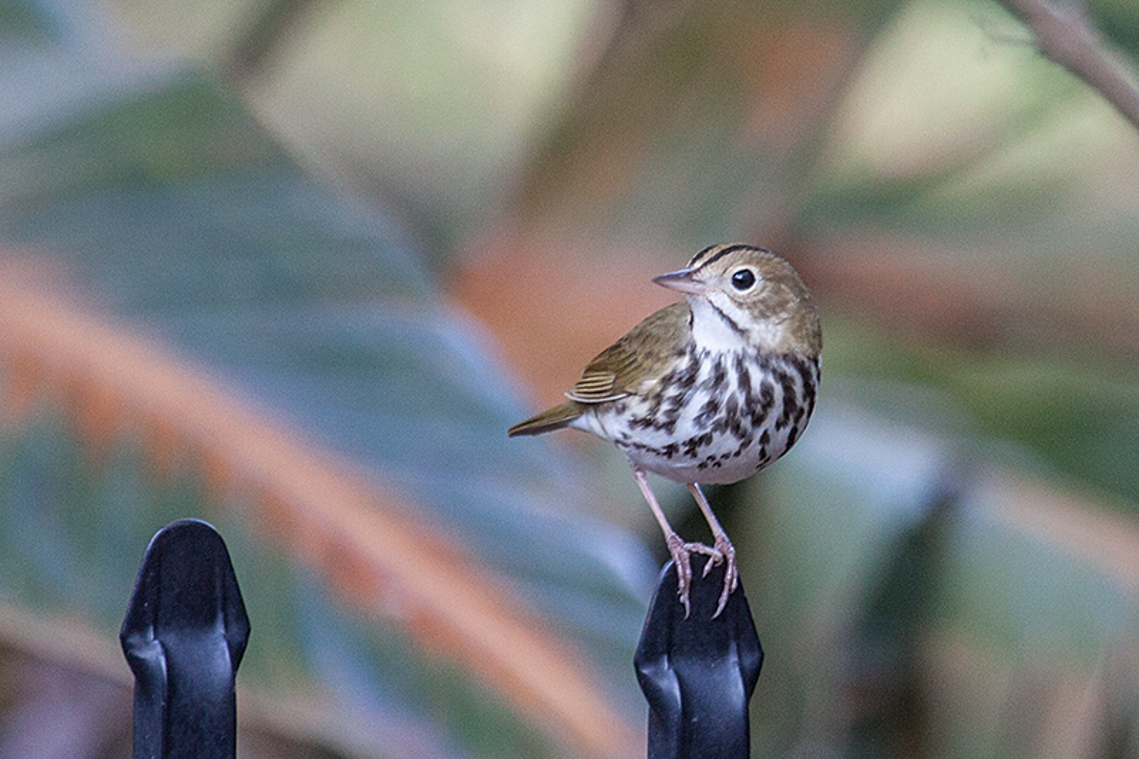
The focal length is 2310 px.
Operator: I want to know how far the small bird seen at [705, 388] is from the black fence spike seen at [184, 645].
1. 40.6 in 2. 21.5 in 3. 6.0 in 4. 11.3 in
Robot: 3.
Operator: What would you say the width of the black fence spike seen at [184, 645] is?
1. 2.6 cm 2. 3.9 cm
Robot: 1.
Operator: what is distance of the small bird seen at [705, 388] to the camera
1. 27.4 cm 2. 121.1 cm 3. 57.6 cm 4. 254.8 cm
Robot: 3.
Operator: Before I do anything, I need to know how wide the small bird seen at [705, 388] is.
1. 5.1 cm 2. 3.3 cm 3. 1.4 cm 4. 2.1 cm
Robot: 1.
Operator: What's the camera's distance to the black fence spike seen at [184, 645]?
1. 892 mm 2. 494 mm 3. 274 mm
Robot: 2.
